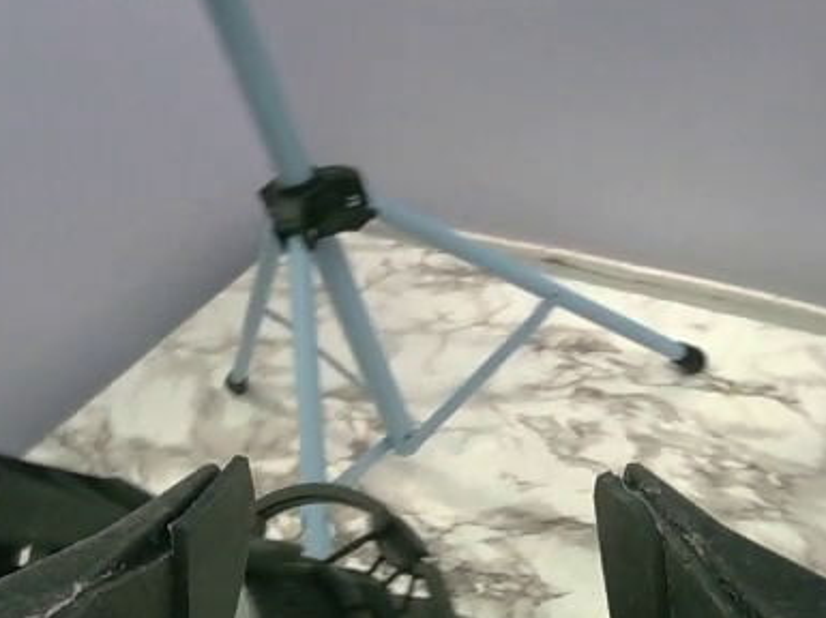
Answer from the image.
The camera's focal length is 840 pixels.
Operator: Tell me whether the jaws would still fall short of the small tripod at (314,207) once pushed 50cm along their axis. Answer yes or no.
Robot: no
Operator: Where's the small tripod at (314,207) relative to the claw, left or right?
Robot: left
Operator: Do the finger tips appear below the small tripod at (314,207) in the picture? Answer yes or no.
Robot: yes
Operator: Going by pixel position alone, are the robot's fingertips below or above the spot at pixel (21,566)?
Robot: above
